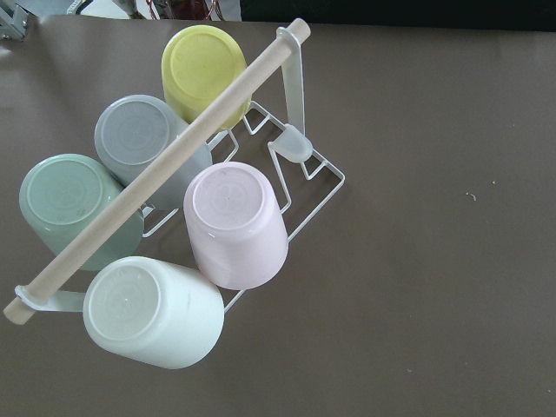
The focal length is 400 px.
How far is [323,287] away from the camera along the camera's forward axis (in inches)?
15.39

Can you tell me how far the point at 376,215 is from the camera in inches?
15.89

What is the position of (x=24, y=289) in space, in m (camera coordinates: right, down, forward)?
(-0.143, 0.045, 0.227)

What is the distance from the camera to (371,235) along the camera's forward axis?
39.9 centimetres

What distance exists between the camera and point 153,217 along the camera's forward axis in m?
0.416

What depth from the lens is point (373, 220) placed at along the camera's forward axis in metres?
0.403

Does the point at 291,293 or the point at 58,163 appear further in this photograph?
the point at 291,293

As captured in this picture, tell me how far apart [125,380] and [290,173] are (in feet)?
0.841

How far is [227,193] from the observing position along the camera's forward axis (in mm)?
253

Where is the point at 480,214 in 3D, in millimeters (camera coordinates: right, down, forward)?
(199, 3, 398)

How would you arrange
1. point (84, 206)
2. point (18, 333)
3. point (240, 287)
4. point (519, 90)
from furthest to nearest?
point (519, 90), point (18, 333), point (240, 287), point (84, 206)

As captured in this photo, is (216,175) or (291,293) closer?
(216,175)

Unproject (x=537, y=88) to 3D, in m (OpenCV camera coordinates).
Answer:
(0.273, -0.130, 0.425)

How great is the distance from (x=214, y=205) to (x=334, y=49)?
0.286 meters

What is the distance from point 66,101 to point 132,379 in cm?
30.8

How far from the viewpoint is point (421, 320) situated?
1.243 ft

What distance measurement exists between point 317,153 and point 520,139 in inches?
8.23

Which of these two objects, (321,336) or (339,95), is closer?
(321,336)

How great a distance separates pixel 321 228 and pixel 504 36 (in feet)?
0.971

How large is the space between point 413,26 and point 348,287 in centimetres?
29.7

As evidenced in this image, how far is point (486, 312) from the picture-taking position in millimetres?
377

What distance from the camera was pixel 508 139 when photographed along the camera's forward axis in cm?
41.4

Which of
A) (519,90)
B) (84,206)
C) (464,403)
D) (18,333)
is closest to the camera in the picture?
(84,206)
